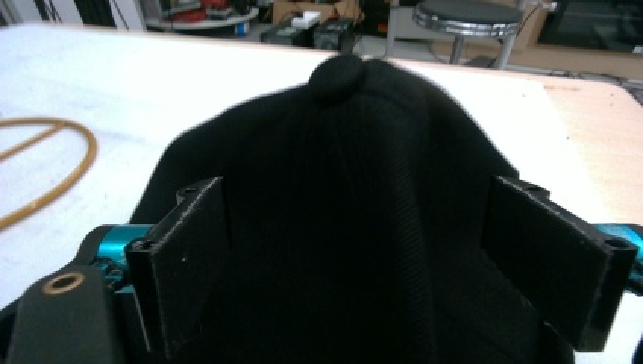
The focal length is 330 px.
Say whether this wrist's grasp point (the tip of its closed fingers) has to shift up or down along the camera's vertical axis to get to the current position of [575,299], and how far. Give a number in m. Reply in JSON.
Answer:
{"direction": "down", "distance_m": 0.018}

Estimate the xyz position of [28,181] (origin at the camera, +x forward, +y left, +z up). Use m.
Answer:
(0.221, 0.199, 0.000)

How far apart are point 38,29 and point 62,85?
0.972 feet

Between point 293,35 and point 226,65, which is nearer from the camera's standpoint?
point 226,65

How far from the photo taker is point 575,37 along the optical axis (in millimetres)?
2137

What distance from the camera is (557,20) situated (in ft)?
6.965

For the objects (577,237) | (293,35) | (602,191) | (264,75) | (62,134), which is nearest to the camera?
(577,237)

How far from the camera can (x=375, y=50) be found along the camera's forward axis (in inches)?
97.40

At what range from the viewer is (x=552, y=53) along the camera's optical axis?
220.6 cm

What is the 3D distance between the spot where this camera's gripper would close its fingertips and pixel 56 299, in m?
0.080

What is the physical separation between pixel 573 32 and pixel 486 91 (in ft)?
8.083

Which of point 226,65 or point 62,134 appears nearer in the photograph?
point 62,134

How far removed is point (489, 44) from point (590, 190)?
2.503m

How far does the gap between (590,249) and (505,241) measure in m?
0.026

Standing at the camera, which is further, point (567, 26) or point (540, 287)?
point (567, 26)

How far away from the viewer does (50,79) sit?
1.202ft

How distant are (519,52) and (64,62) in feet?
8.623

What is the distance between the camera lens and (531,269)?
80 mm

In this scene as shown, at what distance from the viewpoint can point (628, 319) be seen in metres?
0.144

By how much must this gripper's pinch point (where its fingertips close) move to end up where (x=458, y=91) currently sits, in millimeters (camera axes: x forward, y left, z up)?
(235, -136, 101)

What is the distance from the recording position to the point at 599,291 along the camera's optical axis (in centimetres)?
6.3

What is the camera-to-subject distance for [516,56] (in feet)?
7.516

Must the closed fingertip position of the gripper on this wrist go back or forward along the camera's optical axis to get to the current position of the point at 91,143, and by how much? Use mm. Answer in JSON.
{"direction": "forward", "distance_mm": 144}

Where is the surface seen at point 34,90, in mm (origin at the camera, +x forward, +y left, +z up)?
(342, 300, 95)

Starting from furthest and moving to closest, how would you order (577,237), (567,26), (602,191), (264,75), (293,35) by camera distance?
1. (567,26)
2. (293,35)
3. (264,75)
4. (602,191)
5. (577,237)

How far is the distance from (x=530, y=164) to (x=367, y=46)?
2.547m

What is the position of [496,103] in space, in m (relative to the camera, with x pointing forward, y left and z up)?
(0.324, -0.173, 0.077)
